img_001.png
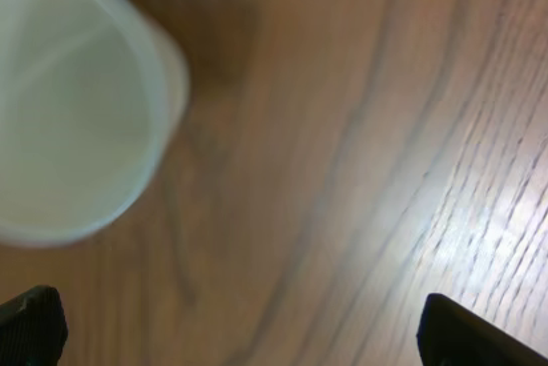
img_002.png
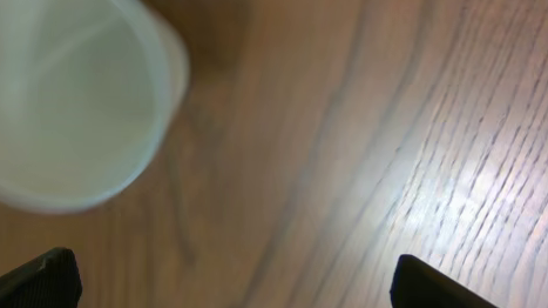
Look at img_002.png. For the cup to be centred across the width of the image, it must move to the right.
